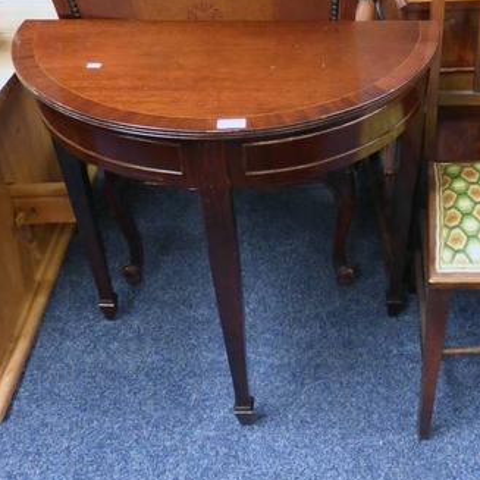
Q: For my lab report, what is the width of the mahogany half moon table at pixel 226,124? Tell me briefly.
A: Best guess: 0.63 m.
